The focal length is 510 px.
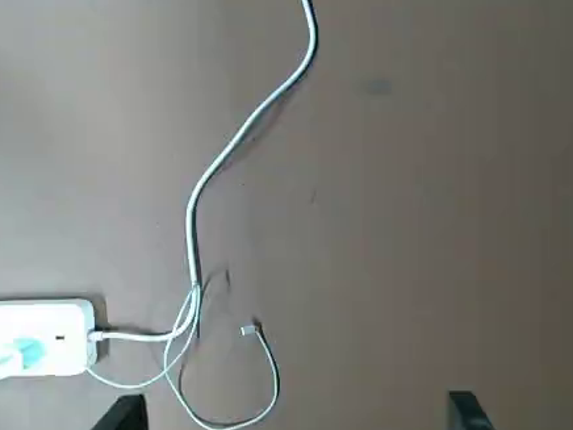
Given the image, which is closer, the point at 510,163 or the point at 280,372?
the point at 510,163

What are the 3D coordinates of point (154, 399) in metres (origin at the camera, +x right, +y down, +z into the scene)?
(-0.166, 0.233, 0.657)

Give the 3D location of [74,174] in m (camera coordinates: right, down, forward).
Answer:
(-0.259, -0.050, 0.648)

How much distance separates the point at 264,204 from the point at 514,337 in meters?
0.353

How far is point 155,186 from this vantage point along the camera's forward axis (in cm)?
64.0

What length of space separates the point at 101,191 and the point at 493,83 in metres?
0.496

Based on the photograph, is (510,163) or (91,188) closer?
(510,163)

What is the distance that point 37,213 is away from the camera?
655 mm

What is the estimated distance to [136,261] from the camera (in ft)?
2.125

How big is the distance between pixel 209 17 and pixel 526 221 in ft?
1.501

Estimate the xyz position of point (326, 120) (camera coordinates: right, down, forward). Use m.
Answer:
(0.050, -0.115, 0.617)

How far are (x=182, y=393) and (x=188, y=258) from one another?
17.3 cm

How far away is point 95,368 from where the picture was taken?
66.1cm

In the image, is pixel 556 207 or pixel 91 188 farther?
pixel 91 188

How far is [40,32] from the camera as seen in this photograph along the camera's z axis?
0.640 metres

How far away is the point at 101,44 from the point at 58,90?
0.077m

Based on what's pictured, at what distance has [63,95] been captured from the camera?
2.108ft

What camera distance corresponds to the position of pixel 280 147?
624mm

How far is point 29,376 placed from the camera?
0.669m

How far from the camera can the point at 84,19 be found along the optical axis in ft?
2.082

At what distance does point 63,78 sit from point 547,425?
74.1cm
